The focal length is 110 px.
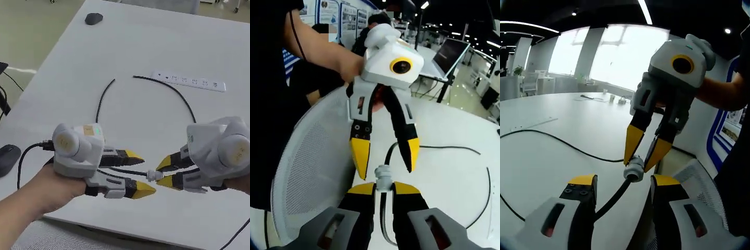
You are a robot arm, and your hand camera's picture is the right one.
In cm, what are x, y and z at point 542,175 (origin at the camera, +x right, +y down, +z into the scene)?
(-23.2, 14.2, 22.4)

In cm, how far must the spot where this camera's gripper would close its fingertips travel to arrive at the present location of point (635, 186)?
23.7

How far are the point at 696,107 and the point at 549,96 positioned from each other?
2.621 meters

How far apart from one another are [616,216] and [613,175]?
0.143m

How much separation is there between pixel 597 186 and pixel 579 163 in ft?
0.343

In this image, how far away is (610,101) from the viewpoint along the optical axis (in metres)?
1.427

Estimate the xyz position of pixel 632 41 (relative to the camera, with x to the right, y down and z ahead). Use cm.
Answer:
(18.7, -216.1, 225.0)

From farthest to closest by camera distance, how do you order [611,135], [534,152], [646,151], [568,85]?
[568,85] → [611,135] → [646,151] → [534,152]

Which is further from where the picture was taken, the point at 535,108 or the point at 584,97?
the point at 584,97

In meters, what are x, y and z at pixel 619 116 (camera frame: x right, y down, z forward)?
(-0.043, -0.079, 0.949)

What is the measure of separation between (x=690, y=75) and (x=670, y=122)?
70mm

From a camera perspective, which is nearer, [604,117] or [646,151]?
[646,151]

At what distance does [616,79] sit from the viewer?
2.641 metres

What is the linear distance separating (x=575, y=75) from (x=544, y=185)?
11.795 ft

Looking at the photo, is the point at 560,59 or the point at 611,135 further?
the point at 560,59

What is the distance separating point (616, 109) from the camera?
3.736ft

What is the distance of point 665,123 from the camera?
14.4 cm

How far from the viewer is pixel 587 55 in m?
2.731

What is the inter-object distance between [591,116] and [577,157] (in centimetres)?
42.1

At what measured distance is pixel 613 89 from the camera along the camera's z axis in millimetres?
2704

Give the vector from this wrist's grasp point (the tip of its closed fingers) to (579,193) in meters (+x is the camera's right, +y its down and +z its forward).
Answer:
(-0.037, -0.007, -0.047)

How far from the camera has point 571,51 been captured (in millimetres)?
2943

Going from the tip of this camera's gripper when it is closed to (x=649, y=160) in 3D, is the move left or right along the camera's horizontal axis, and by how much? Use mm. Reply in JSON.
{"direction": "right", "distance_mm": 28}

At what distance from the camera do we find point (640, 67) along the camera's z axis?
92.75 inches

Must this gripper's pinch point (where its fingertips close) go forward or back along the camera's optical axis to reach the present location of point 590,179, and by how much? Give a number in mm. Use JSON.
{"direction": "back", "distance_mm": 25}

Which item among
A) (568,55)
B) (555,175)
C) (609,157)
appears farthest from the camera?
(568,55)

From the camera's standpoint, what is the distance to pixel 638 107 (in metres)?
0.145
